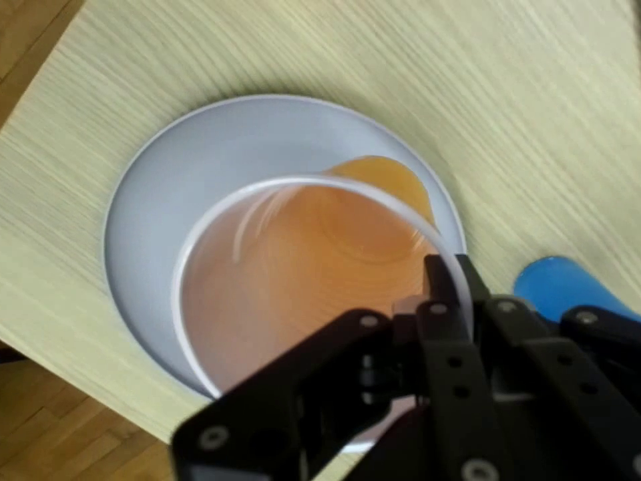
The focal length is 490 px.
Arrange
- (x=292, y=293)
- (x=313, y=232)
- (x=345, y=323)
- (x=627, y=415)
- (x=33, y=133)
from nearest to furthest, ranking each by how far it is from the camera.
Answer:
(x=627, y=415) → (x=345, y=323) → (x=292, y=293) → (x=313, y=232) → (x=33, y=133)

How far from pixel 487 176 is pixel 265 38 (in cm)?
17.2

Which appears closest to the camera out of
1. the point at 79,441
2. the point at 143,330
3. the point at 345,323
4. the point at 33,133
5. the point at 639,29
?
the point at 345,323

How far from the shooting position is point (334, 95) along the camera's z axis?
31.7 cm

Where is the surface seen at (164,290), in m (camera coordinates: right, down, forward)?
(-0.120, 0.038, 0.388)

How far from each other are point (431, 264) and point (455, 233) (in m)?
0.20

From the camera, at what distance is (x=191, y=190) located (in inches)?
13.76

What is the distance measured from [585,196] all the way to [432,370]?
0.29m

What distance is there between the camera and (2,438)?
5.094 feet

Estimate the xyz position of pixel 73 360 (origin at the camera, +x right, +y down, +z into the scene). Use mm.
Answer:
(-207, 101, 429)

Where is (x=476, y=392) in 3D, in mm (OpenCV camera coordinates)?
(28, 27, 85)

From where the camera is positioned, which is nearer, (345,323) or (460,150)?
(345,323)

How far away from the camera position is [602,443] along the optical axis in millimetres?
71

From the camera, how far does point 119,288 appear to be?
0.39 meters

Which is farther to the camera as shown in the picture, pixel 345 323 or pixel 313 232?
pixel 313 232

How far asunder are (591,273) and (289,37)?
0.28 m

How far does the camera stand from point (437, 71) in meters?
0.30

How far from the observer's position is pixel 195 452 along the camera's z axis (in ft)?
0.27

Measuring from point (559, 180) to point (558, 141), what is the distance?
2.7cm

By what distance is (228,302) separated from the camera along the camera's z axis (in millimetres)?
188

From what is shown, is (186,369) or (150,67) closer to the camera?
(150,67)

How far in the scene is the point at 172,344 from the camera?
1.339ft

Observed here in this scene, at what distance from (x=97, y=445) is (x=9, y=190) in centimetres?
140.3
